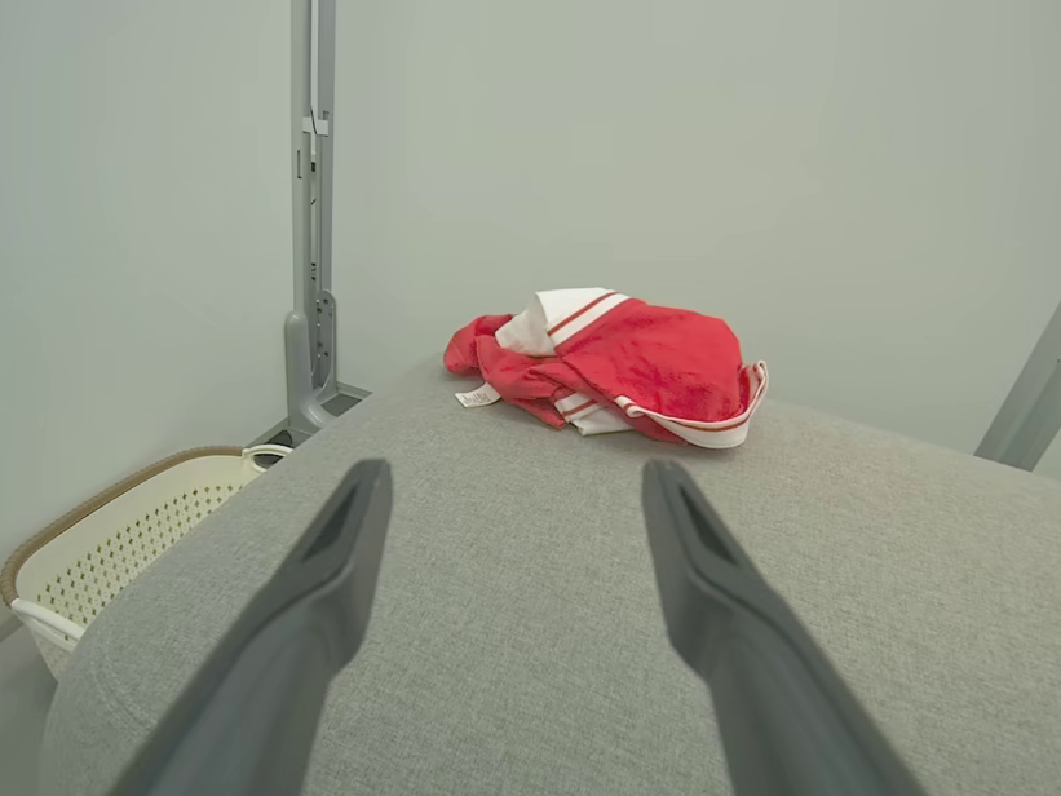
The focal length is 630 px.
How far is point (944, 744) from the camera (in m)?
0.266
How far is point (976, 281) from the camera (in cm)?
71.8
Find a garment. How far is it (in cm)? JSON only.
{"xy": [611, 363], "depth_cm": 44.7}
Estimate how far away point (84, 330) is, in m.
0.577
